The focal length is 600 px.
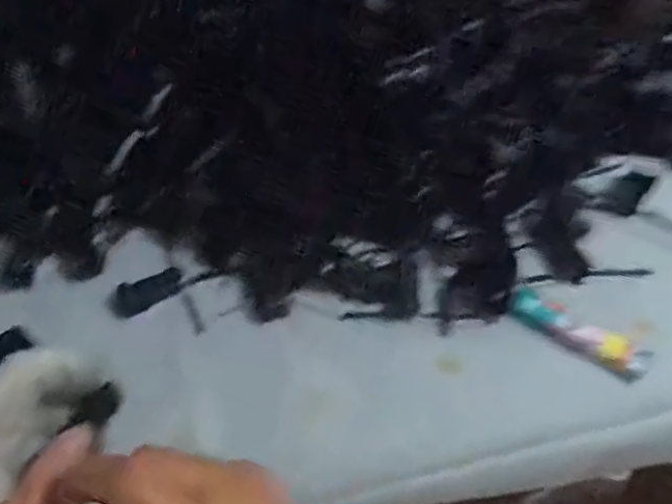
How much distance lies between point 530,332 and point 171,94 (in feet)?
0.930

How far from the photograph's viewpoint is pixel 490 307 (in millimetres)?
411

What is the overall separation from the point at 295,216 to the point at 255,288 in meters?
0.057

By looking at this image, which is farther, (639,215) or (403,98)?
(639,215)

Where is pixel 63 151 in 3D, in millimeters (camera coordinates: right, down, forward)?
(-199, -73, 411)

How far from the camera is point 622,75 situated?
1.699 ft

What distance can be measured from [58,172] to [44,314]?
0.106 metres

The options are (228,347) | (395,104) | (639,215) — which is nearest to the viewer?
(228,347)

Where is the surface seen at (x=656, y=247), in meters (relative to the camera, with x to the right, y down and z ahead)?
(0.212, -0.004, 0.454)

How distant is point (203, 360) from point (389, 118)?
0.668 ft

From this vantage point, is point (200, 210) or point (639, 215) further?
point (639, 215)

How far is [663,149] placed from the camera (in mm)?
500

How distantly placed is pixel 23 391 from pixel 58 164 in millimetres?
229

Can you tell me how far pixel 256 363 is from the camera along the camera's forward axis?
0.379 meters

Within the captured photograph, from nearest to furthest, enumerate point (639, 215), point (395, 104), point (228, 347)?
point (228, 347) < point (395, 104) < point (639, 215)

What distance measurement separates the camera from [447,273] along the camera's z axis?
42.1cm

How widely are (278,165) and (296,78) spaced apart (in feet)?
0.199

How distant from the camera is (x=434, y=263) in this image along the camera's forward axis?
0.424m

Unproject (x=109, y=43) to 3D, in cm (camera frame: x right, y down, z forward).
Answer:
(-16.2, -15.0, 40.5)

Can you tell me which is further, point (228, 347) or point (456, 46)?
point (456, 46)

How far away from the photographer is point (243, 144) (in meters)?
0.416

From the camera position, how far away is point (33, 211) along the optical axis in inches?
15.97

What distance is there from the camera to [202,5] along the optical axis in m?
0.401
